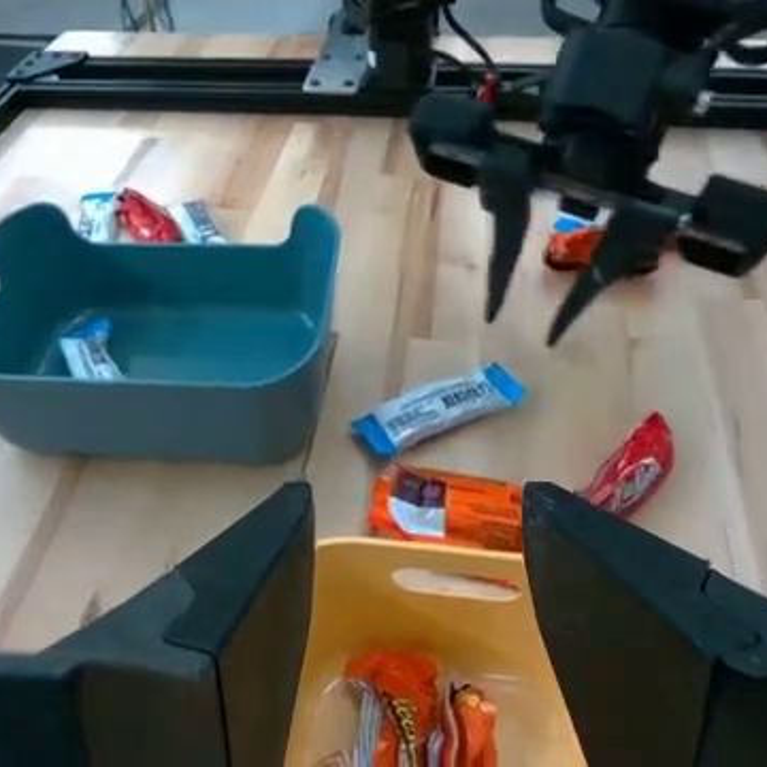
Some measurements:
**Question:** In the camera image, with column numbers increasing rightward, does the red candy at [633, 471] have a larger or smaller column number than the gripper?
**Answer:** Larger

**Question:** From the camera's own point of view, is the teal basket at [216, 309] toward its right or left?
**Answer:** Left

